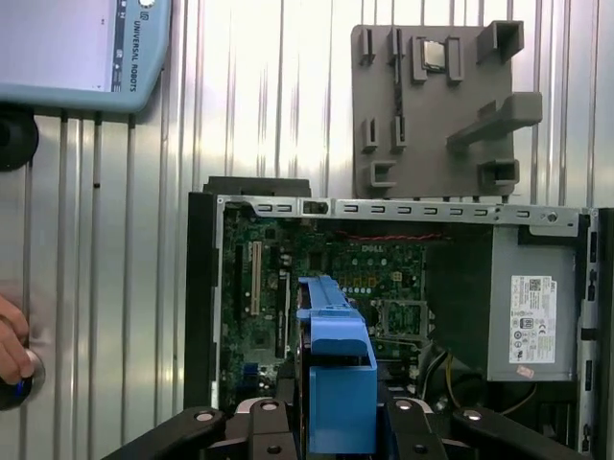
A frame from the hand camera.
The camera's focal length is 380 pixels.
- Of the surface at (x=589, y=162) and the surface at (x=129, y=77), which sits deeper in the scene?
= surface at (x=589, y=162)
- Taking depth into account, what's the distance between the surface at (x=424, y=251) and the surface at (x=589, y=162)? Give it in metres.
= 0.264
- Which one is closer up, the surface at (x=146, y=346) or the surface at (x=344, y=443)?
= surface at (x=344, y=443)
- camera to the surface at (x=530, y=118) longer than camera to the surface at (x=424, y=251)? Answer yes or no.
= No
